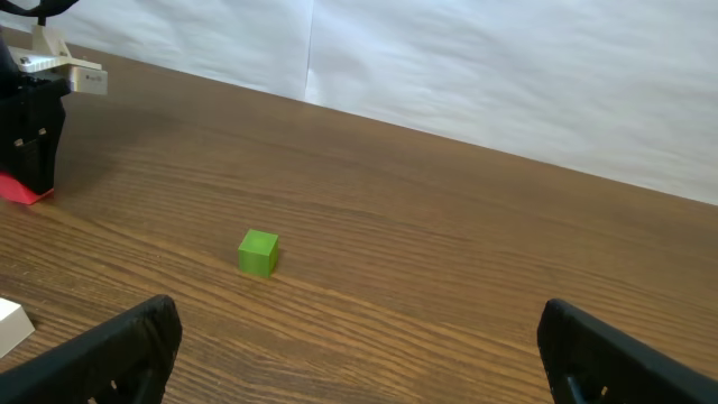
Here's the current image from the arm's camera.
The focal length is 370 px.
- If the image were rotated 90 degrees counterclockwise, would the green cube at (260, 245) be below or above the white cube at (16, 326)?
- Above
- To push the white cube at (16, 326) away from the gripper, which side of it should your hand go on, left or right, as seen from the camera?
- Right
